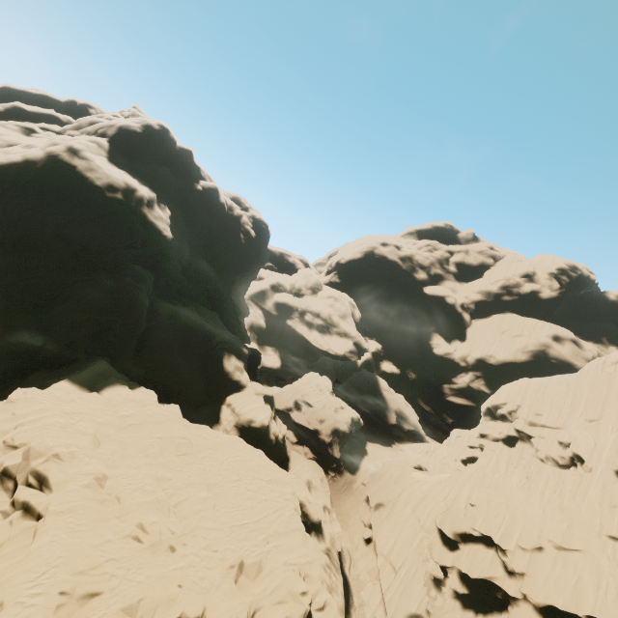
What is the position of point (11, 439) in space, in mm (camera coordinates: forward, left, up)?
(16672, 16073, -7059)

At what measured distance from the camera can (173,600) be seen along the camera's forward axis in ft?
46.8

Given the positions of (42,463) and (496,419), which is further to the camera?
(496,419)

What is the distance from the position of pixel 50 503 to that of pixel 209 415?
855 inches

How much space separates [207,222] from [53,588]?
49338 mm

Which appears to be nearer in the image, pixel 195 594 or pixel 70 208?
pixel 195 594

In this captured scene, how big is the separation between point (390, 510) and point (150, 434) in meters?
33.3

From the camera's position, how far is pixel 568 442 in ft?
126

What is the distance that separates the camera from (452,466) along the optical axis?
167ft

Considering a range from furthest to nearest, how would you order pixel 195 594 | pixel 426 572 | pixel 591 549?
1. pixel 426 572
2. pixel 591 549
3. pixel 195 594

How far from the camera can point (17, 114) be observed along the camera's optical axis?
1583 inches

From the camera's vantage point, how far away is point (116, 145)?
39.3m

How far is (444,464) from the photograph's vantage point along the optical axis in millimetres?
51000

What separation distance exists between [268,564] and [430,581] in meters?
23.4

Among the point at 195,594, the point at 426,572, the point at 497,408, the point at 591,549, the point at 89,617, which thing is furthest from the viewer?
the point at 497,408

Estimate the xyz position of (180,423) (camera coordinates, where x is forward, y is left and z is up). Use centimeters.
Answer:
(2662, 1111, -986)

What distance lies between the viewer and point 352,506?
43.8 m

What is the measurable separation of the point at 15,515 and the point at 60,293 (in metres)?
23.0

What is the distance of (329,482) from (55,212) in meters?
48.4

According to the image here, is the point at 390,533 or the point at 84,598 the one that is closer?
the point at 84,598

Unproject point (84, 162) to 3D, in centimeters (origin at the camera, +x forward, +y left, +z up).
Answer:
(3278, 2382, 1552)

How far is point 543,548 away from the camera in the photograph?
28938mm

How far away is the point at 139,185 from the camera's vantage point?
3666cm
